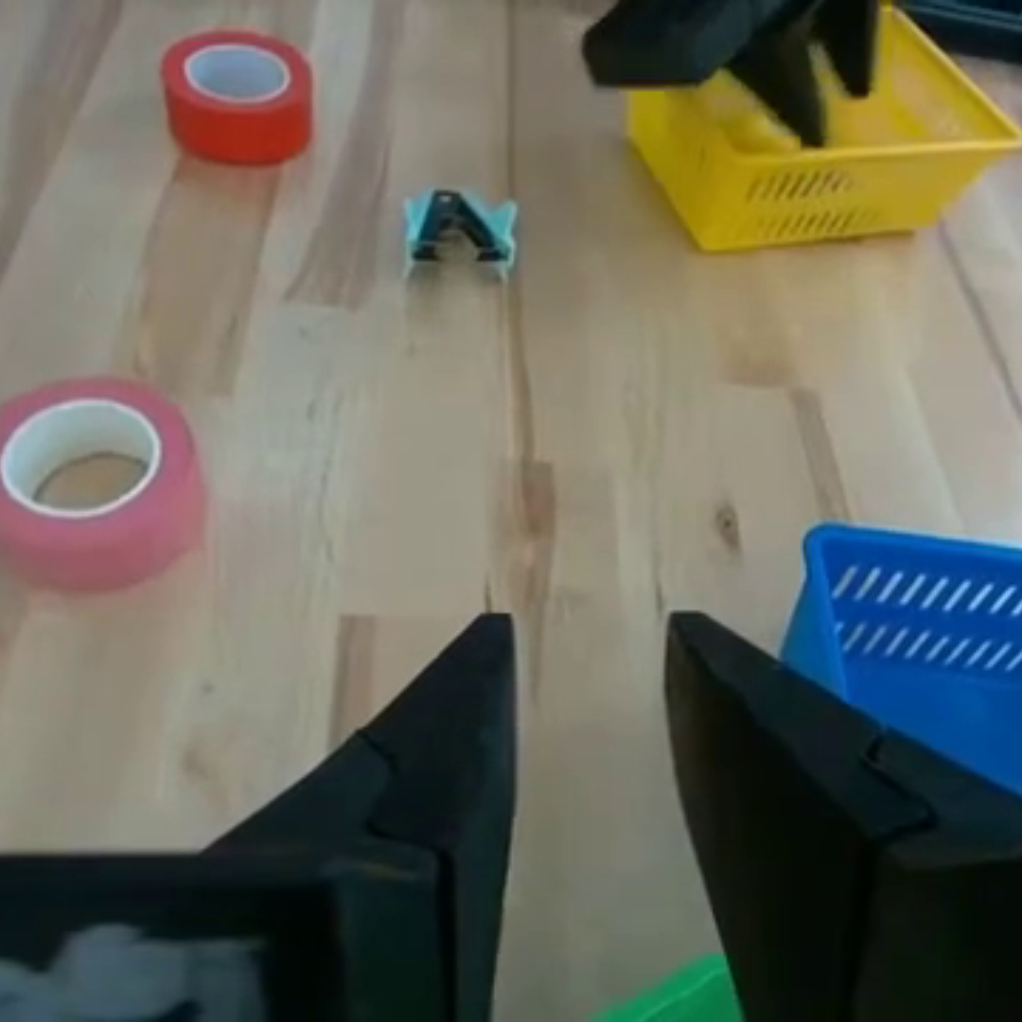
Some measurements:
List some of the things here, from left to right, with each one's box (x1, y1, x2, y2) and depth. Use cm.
- red tape roll: [162, 31, 312, 165]; 38.3 cm
- teal and black clip: [403, 190, 517, 275]; 36.3 cm

